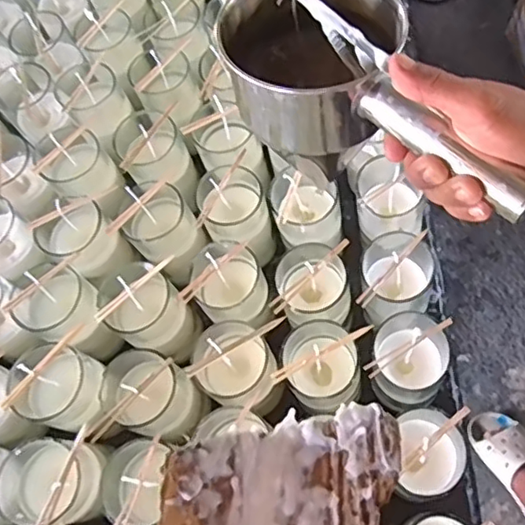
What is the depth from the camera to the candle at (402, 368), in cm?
56.6
